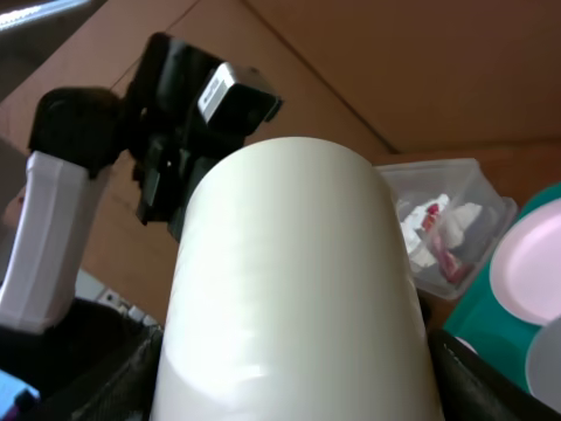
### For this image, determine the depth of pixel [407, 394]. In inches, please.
about 2.7in

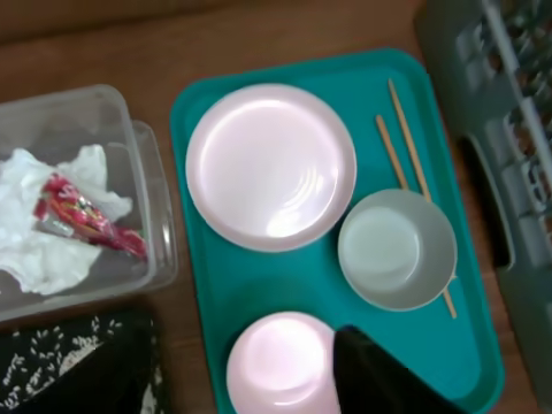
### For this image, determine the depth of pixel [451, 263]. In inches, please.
about 15.4in

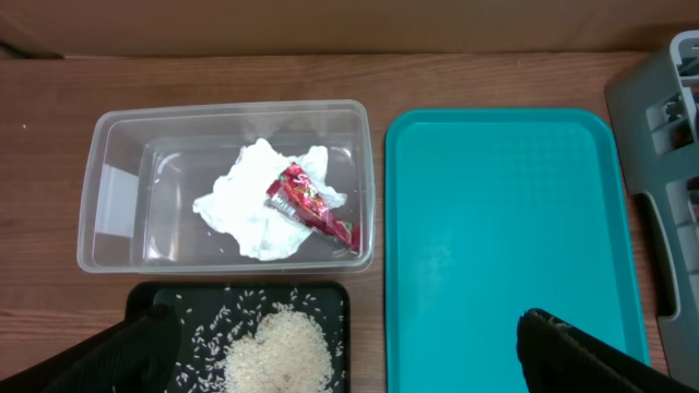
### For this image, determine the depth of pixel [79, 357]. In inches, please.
about 2.5in

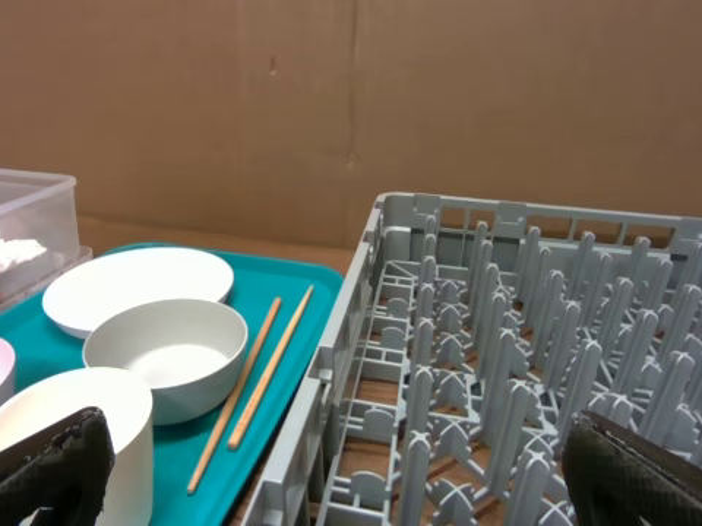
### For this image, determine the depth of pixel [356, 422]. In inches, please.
about 12.9in

